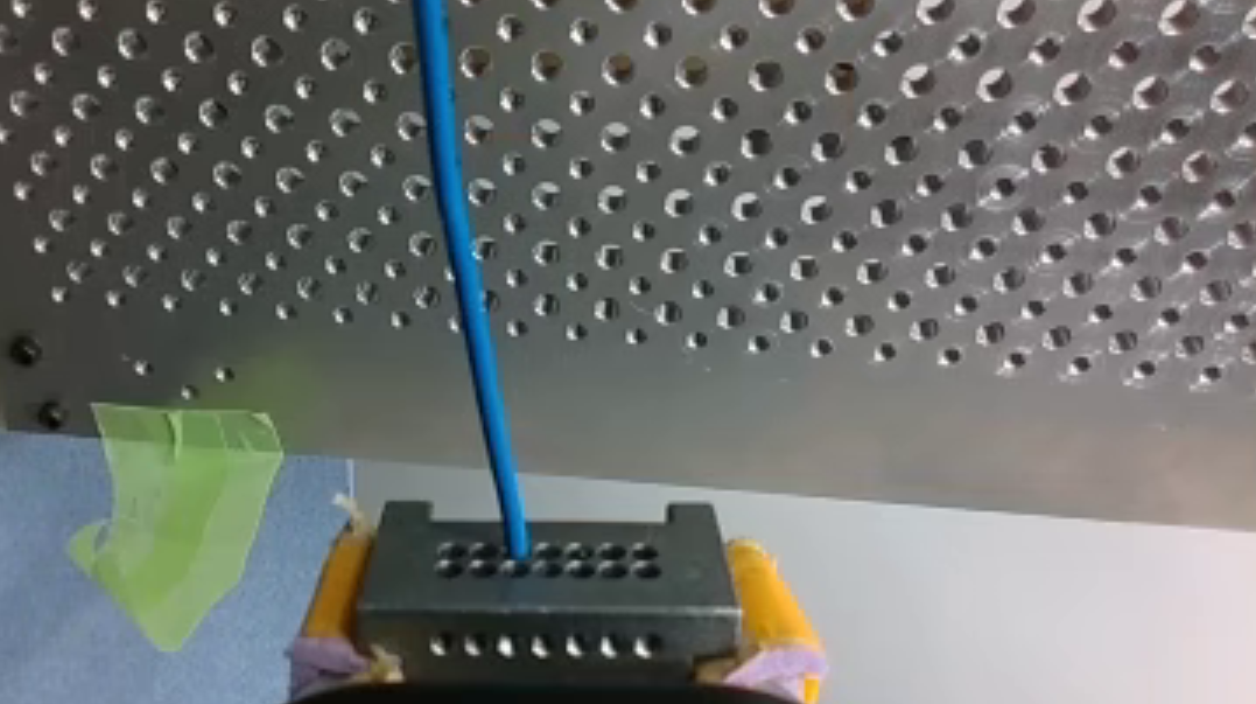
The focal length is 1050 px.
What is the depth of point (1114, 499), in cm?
37.2
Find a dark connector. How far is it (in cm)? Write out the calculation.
Location: (544, 614)
Edges: (358, 591), (733, 595)
Span in pixels = √((733 - 358)² + (595 - 591)²) = 375 px
Physical span ≈ 4.0 cm
Distance = focal length × physical span / span in pixels = 1050 × 4.0 / 375 = 11.2 cm
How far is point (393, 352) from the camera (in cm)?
36.8
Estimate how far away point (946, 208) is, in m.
0.308
